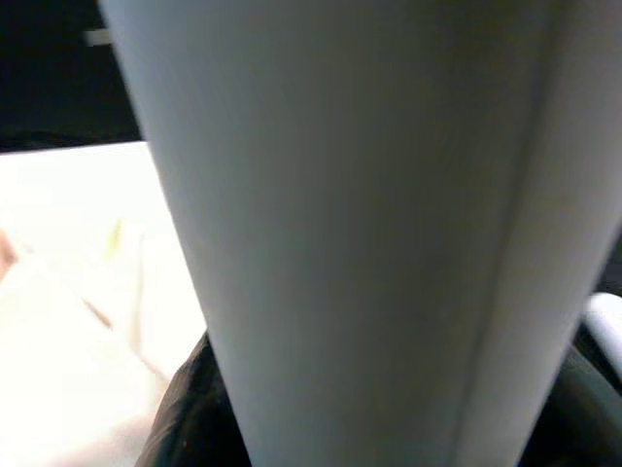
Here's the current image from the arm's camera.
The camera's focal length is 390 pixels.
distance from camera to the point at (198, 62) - 4 cm.
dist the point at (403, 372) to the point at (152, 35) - 5 cm.
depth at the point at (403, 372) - 6 cm.
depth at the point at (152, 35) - 4 cm.
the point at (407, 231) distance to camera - 5 cm.
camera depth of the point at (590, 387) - 6 cm.
